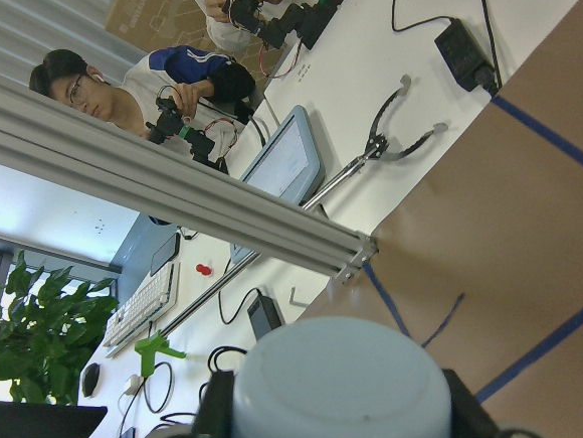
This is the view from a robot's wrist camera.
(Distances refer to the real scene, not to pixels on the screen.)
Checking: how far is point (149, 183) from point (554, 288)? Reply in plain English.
Around 37.1 cm, point to point.
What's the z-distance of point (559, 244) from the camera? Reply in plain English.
Roughly 40.9 cm.
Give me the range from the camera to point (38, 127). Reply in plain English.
Looks like 37.8 cm.
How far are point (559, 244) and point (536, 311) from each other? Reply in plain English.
I'd say 6.3 cm.
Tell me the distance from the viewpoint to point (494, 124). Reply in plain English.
It's about 50.2 cm away.
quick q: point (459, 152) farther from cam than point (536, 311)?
yes
